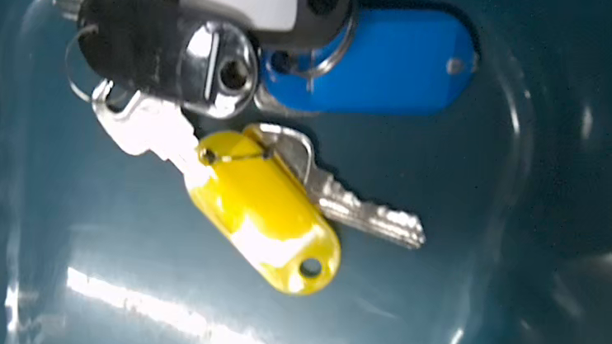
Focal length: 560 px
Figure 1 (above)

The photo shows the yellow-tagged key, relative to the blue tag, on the left.
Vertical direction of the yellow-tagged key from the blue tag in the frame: down
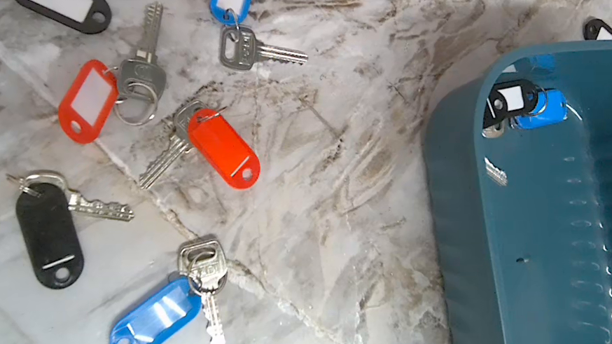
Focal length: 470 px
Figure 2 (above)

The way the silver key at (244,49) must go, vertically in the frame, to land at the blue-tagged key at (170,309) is down.
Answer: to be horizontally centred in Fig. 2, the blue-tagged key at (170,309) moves right.
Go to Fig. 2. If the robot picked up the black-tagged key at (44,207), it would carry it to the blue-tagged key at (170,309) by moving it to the right in the frame.
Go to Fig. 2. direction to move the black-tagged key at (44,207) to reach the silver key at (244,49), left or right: right
